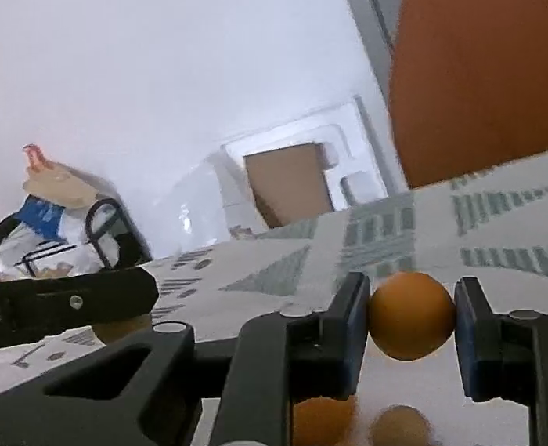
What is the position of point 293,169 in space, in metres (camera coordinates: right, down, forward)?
(0.059, -0.158, 1.748)

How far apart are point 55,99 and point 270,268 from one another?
1749mm

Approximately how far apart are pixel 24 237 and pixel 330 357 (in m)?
2.135

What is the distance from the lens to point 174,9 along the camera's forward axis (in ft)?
5.533

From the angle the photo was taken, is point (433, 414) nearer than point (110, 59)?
Yes

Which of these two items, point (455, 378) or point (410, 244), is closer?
point (455, 378)

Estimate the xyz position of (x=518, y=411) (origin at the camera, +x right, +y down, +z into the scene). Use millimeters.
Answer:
(96, 81, 219)

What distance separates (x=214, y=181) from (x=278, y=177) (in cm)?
19.7

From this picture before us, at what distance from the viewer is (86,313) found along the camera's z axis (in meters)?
0.182

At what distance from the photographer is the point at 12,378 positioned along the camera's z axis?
18.83 inches

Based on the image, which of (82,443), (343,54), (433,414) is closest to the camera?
(82,443)

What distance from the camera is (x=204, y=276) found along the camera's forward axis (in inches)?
19.48

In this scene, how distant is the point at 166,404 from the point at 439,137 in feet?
1.908

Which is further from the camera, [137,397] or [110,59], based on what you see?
[110,59]

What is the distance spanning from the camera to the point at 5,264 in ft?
6.623

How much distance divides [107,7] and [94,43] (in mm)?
132

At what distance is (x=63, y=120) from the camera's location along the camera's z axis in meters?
1.975

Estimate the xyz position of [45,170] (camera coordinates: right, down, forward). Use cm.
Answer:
(-82.7, -16.1, 198.4)

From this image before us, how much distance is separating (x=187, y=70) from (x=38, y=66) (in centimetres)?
59.9

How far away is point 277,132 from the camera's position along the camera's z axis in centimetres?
175.6

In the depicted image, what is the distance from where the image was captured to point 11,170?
2.148 meters

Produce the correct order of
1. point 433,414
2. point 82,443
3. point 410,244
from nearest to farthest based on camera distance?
point 82,443 → point 433,414 → point 410,244

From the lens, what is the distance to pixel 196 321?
425 mm
